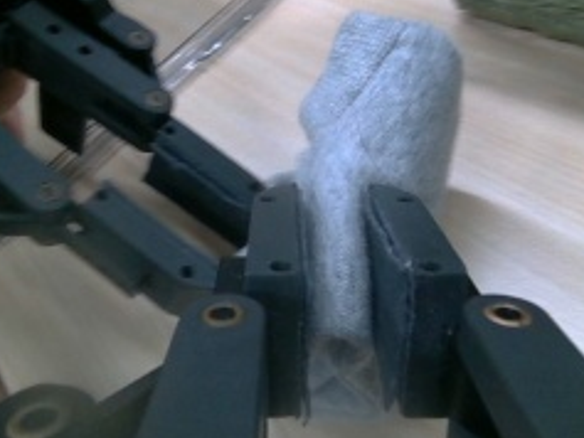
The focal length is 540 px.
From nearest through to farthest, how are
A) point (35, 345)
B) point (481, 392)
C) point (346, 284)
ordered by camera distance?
1. point (481, 392)
2. point (346, 284)
3. point (35, 345)

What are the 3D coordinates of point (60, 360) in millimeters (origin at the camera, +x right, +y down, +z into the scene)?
(-75, 46, 175)

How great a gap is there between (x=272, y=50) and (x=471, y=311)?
177mm

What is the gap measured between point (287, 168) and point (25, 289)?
108 mm

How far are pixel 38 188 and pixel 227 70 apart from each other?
0.122 m

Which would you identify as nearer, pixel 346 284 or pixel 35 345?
pixel 346 284

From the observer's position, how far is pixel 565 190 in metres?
0.142

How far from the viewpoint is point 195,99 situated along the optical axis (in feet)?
0.730

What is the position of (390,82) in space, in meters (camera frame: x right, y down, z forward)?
(0.018, -0.025, 0.096)

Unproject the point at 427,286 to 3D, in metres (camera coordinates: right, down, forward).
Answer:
(0.017, 0.009, 0.068)

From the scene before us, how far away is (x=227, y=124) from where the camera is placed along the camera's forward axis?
0.677 ft

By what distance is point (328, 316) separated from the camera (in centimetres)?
7.9

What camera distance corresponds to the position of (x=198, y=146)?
0.148 meters

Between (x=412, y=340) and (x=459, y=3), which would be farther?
(x=459, y=3)

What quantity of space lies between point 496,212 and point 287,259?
0.303 feet

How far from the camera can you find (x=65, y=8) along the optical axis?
6.20 inches

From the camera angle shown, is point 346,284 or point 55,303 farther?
point 55,303

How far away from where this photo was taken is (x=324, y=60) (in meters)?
0.205

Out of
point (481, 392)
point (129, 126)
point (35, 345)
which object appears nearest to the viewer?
point (481, 392)

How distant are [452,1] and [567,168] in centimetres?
8.6

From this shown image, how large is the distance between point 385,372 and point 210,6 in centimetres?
22.3

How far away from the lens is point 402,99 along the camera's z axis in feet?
0.315

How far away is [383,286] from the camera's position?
7.8 cm
